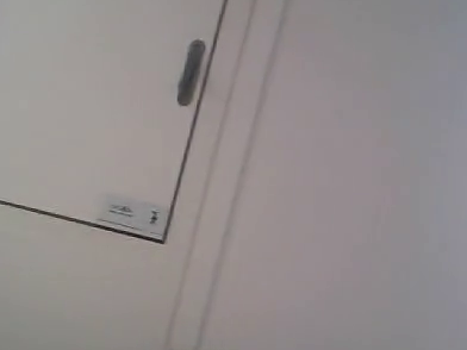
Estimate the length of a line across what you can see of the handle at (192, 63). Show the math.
True size ~ 11.0 cm
Opposite edges: (181, 105), (200, 39)
Apparent size = sqrt((200 - 181)**2 + (105 - 39)**2) = 69 px
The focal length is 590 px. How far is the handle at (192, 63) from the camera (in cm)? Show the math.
Distance from the camera = focal length * true size / apparent size = 590 * 11.0 / 69 = 94.1 cm
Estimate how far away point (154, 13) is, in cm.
99.8
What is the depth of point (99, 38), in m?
1.022
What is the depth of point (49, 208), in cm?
106.0
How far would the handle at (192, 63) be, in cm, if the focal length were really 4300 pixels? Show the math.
Distance from the camera = focal length * true size / apparent size = 4300 * 11.0 / 69 = 685.5 cm
